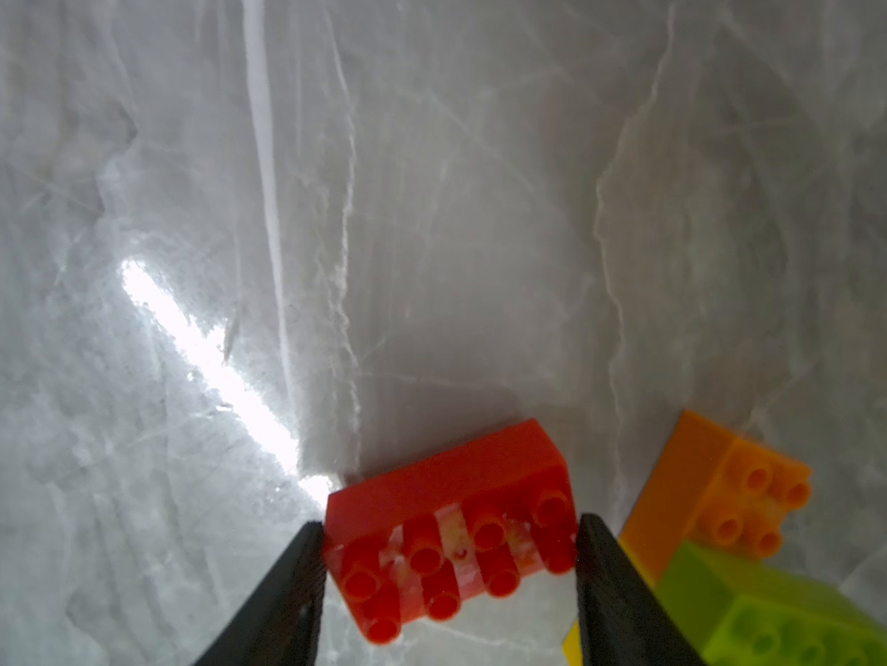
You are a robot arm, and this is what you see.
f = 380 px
Q1. Which way is the orange brick seen at 723,490 from the fingertips, left or right, and how far?
(A) left 3 inches (B) right 3 inches
A1. B

Q2. Do we move right or left to line up with the lime green brick seen at 752,616?
(A) left (B) right
A2. B

Q3. Please report the distance between the lens and the lime green brick seen at 752,616.
(A) 3 inches (B) 4 inches
A3. B

